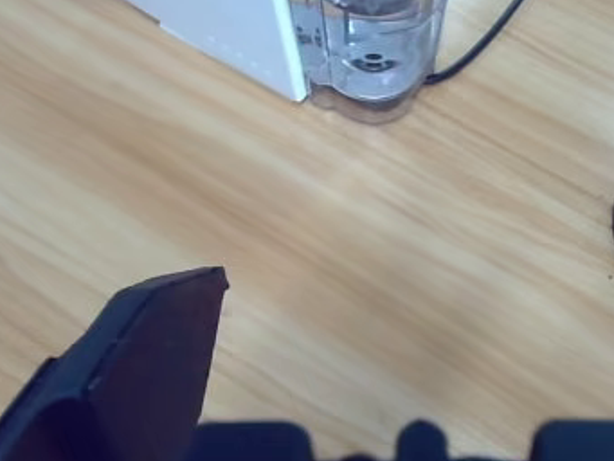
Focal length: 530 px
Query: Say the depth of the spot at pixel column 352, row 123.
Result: Approx. 15.6 inches
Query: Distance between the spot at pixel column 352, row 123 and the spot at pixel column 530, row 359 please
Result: Approx. 8.1 inches
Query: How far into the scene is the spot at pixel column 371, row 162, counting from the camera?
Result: Approx. 15.0 inches
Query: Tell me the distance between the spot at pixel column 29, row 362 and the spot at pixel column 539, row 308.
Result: Approx. 12.2 inches
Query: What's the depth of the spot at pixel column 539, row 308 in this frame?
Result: Approx. 12.6 inches
